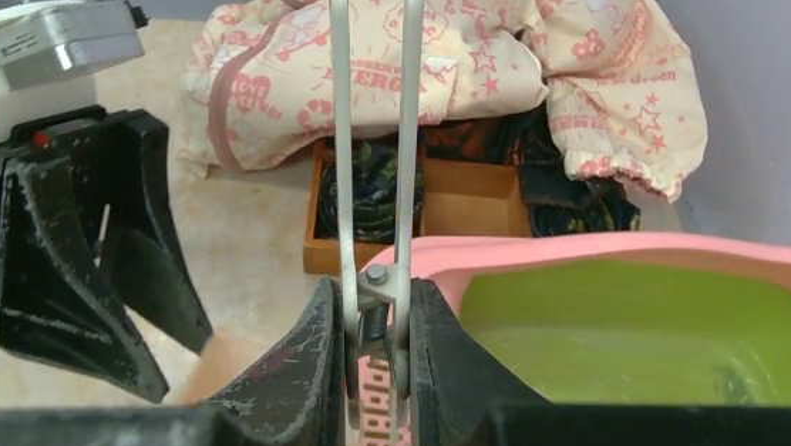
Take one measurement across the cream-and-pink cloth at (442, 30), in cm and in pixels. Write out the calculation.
True size ≈ 41.9 cm
Edges: (214, 14), (686, 47)
Apparent size = √((686 - 214)² + (47 - 14)²) = 473 px
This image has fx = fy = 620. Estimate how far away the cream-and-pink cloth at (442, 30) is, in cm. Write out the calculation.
Depth = focal length · true size / apparent size = 620 · 41.9 / 473 = 54.9 cm
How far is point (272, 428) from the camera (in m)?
0.068
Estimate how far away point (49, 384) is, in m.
0.423
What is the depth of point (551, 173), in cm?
49.8
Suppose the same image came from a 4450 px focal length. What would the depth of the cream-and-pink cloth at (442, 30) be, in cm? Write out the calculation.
Depth = focal length · true size / apparent size = 4450 · 41.9 / 473 = 394.2 cm
